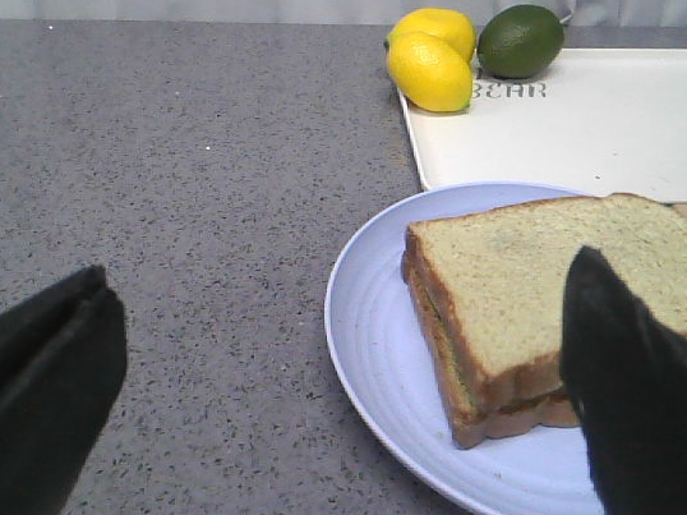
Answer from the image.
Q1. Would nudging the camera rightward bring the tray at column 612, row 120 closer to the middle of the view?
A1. yes

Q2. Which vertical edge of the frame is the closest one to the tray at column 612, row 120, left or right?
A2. right

